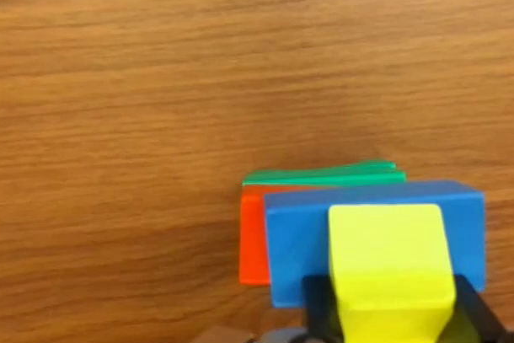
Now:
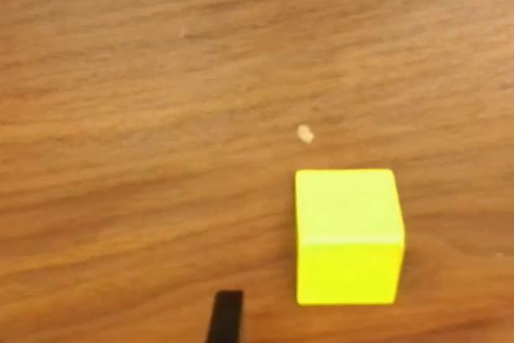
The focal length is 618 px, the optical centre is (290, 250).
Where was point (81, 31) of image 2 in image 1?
out of view
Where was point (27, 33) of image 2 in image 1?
out of view
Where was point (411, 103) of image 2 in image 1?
out of view
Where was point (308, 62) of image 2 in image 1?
out of view
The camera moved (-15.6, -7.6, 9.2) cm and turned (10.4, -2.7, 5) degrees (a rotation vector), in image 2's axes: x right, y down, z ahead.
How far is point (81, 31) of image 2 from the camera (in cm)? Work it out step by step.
In image 1: out of view, so can't triangulate
Estimated depth ≈ 19.3 cm
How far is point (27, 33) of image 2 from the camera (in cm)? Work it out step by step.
In image 1: out of view, so can't triangulate
Estimated depth ≈ 19.3 cm
